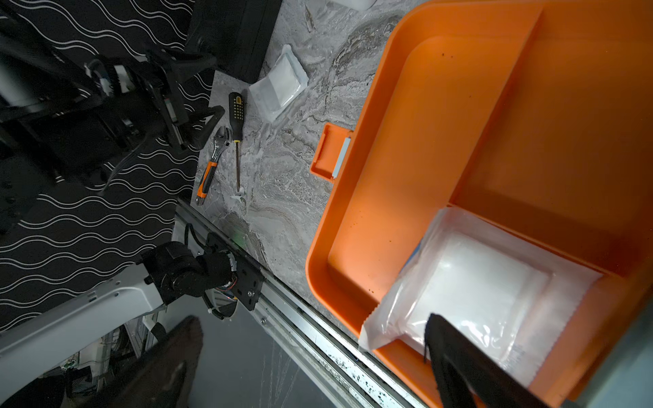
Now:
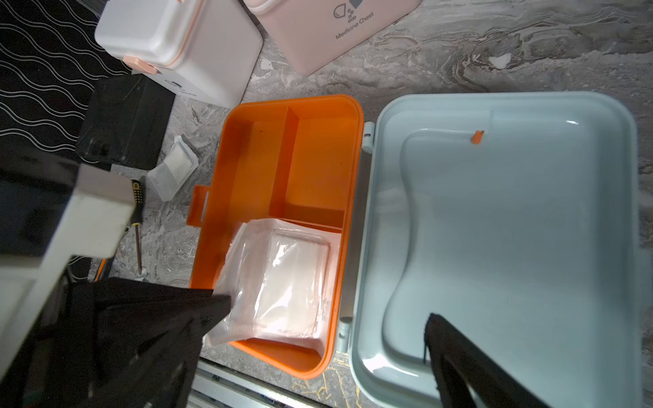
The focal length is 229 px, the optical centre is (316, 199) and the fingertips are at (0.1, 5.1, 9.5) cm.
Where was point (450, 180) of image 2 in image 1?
out of view
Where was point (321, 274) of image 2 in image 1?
[522, 311]
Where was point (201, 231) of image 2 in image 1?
[330, 185]
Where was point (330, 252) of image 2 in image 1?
[550, 284]
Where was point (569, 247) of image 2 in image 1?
out of view
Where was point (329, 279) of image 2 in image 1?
[534, 322]
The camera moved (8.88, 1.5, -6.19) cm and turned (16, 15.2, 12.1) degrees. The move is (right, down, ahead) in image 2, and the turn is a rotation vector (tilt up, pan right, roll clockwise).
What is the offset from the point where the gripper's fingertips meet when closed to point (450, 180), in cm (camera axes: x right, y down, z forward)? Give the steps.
In image 1: out of view, so can't triangulate
Depth by eye ≈ 18.4 cm
Right of the camera = (x - centre x) × depth / focal length = (450 - 316) × 18.4 / 229 = 10.8 cm
Down from the camera = (y - centre y) × depth / focal length = (180 - 199) × 18.4 / 229 = -1.5 cm
Offset = (right, down, depth) - fingertips = (10.8, -1.5, 18.4) - (0.1, 5.1, 9.5) = (10.7, -6.6, 8.9) cm
If I closed now, would that point be between the fingertips? no
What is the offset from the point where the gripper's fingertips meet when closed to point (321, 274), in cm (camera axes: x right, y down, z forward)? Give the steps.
In image 1: (522, 311)
Lens distortion: small
Without the rotation = (522, 311) rotated by (-16, -15.2, -12.1) degrees = (475, 329)
Shift in x = 475 - 321 = 154 px
Pixels from centre = 475 - 316 = 159 px
Depth = (focal length × move right - pixels from centre × move ahead) / shift = (229 × 8.88 - 159 × (-6.19)) / 154 = (2033.52 - (-984.21)) / 154 = 3017.73 / 154 = 19.6 cm
Right of the camera ≈ 0.4 cm
Down from the camera ≈ 6.0 cm
Offset = (right, down, depth) - fingertips = (0.4, 6.0, 19.6) - (0.1, 5.1, 9.5) = (0.3, 0.9, 10.1) cm
If I closed now, would that point be between the fingertips? no
